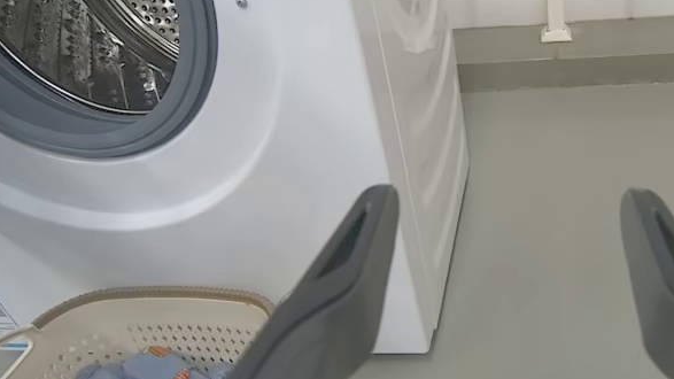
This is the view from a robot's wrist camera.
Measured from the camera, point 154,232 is 655 mm away.
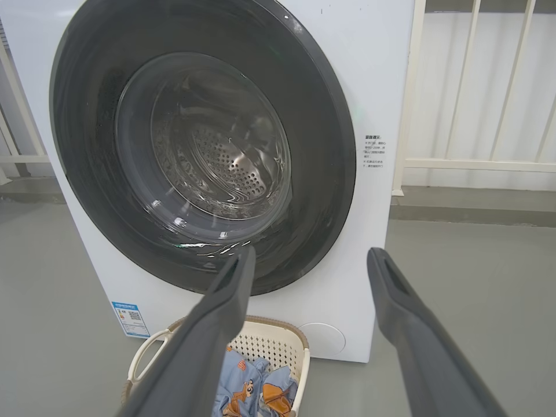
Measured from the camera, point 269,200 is 502 mm away.
